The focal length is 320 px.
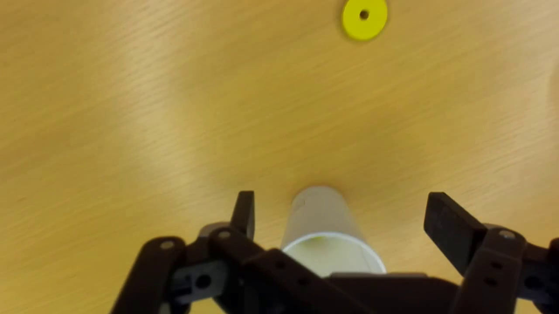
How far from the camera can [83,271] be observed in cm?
38.7

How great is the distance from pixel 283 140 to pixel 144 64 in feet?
0.48

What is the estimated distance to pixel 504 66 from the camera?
0.28 metres

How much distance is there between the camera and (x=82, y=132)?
0.32 meters

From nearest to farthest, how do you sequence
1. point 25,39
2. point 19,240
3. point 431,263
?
point 25,39 < point 431,263 < point 19,240

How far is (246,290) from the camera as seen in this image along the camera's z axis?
96mm

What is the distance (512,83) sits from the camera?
0.917 feet

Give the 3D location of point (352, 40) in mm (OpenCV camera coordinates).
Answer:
(62, -102, 275)

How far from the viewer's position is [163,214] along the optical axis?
35.1 cm

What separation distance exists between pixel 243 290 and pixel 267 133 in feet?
0.72

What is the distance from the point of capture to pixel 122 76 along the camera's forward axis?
0.984ft

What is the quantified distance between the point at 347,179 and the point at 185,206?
175 mm

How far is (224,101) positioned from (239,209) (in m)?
0.19

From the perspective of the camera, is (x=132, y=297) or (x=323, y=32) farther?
(x=323, y=32)

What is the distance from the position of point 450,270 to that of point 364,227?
0.11 meters

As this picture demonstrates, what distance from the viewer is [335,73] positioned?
28.6 centimetres

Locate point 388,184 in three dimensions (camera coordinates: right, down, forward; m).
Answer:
(0.108, 0.026, 0.321)

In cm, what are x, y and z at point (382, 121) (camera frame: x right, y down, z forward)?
(9.5, -3.4, 29.9)

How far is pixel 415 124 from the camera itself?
298 mm

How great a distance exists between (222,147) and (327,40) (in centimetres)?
14.0

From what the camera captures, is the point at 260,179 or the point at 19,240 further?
the point at 19,240

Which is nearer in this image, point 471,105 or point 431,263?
point 471,105

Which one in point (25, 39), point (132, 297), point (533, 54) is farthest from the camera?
point (25, 39)
